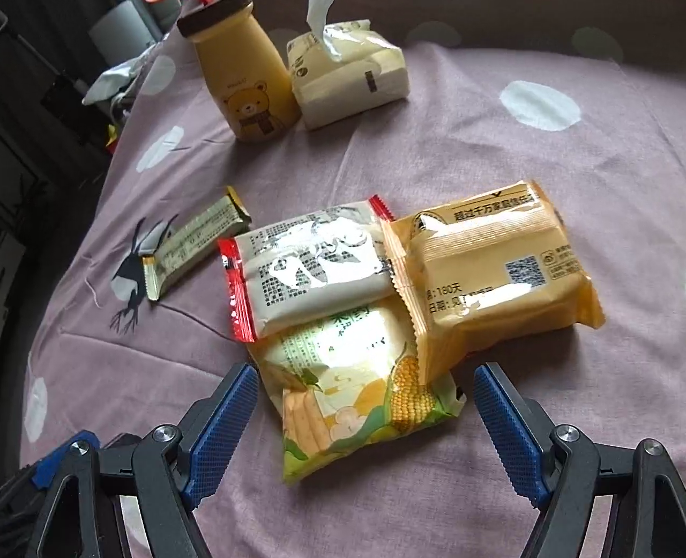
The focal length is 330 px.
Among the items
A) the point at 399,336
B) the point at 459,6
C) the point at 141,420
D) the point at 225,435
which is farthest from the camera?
the point at 459,6

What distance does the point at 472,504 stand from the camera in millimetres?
102

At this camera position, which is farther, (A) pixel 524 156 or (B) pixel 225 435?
(A) pixel 524 156

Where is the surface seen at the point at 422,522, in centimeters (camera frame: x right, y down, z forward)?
(3.0, 9.9, 10.5)

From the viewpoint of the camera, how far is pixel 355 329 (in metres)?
0.14

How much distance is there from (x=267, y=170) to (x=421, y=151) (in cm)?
11.6

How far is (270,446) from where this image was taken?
140 mm

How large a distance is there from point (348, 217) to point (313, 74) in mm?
127

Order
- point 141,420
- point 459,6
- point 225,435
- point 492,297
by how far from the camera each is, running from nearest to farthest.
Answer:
point 225,435, point 492,297, point 141,420, point 459,6

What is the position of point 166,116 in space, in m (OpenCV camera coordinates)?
(-0.242, -0.217, 0.362)

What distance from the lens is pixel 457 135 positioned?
19.7 centimetres

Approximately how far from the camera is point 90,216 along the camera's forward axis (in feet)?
4.16

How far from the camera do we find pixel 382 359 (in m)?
0.13

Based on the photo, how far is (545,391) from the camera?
0.11 meters

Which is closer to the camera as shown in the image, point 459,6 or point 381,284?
point 381,284

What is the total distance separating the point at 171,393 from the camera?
169mm

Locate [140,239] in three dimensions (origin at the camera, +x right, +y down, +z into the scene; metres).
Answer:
(-0.176, -0.034, 0.246)

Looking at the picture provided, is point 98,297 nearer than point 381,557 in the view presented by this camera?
No

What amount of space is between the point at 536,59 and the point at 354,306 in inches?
12.02

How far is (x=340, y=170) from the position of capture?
20.9 centimetres

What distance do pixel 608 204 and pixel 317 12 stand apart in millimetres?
233

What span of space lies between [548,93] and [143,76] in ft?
1.87

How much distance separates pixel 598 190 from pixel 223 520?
0.27 m
